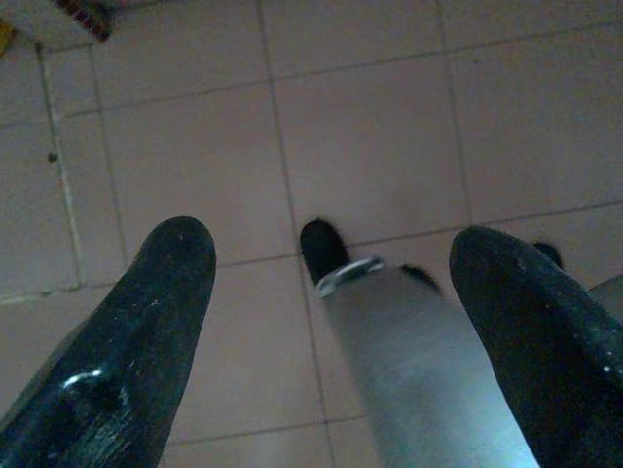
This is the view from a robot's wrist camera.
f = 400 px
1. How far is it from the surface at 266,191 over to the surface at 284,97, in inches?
Around 6.3 inches, point to point.
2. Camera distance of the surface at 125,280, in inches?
Roughly 2.8 inches from the viewpoint.
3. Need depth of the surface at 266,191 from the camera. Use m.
Looks like 0.655 meters.
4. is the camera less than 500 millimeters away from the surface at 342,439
no
